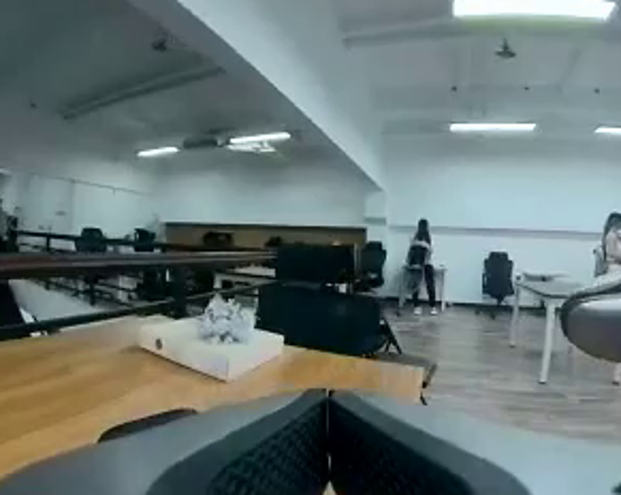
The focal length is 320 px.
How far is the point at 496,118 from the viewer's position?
166.91 inches

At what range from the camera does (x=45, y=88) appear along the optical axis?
3939 mm

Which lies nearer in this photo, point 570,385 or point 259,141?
point 570,385

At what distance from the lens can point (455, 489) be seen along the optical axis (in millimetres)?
57

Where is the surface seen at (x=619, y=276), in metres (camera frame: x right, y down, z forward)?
(0.158, 0.017, 0.126)

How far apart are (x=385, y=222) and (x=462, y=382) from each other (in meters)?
3.35

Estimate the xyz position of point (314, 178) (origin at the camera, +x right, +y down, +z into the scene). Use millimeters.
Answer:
(68, -1201, 5499)

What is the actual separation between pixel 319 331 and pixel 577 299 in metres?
1.08

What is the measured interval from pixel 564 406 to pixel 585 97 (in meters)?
4.40

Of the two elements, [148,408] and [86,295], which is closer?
[148,408]

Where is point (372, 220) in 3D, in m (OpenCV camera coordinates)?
(1.050, -0.453, 5.410)

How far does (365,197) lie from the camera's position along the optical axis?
527.3 cm

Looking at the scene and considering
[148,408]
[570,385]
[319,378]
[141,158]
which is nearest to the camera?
[148,408]

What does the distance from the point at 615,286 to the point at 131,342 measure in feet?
3.45

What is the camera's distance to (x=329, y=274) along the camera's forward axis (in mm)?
1171

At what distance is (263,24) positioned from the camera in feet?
6.10

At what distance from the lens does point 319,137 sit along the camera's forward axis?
9.998 feet

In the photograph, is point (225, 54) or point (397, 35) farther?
point (397, 35)

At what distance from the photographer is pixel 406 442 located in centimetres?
7.4

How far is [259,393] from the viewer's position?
0.66 metres

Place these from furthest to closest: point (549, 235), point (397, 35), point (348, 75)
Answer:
1. point (549, 235)
2. point (348, 75)
3. point (397, 35)

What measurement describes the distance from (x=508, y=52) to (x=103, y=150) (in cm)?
686.8

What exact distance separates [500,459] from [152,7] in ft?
5.91
